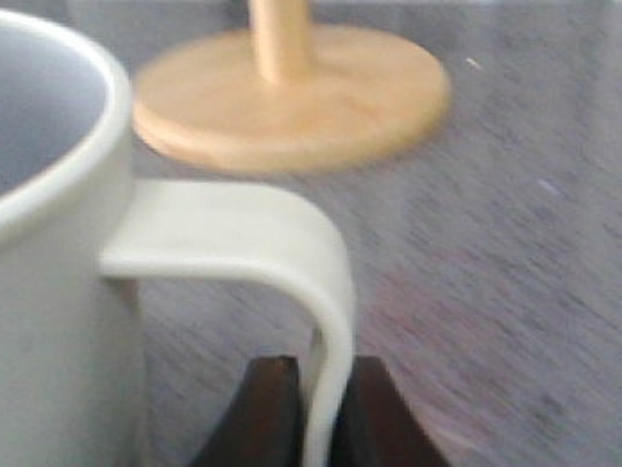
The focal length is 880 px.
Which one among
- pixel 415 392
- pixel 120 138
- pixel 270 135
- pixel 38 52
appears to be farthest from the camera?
pixel 270 135

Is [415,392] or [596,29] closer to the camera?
[415,392]

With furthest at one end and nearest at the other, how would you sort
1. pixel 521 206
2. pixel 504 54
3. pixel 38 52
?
pixel 504 54 > pixel 521 206 > pixel 38 52

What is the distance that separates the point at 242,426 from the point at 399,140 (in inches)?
9.22

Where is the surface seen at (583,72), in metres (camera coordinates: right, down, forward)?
(0.117, -0.069, 0.377)

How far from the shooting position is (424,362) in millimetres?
220

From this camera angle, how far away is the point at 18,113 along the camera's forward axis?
0.119 metres

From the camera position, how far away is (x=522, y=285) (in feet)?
0.809

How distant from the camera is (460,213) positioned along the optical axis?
0.282 m

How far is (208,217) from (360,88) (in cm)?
25.9

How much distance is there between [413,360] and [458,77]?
0.192m

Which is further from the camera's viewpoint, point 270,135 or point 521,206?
point 270,135

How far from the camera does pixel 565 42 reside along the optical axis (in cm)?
41.0

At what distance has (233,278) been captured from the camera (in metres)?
0.094

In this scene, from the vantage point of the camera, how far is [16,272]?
0.077 metres

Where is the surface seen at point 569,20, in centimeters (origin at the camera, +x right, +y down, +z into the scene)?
(12.8, -10.5, 43.4)

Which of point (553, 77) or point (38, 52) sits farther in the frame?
point (553, 77)

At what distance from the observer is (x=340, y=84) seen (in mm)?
352

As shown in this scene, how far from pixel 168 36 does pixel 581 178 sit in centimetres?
24.0

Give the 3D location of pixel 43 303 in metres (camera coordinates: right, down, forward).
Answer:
(-0.025, 0.006, 0.082)

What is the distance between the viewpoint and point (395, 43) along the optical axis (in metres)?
0.389

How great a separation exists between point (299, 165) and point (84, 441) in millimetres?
221

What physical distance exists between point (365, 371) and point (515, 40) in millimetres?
336
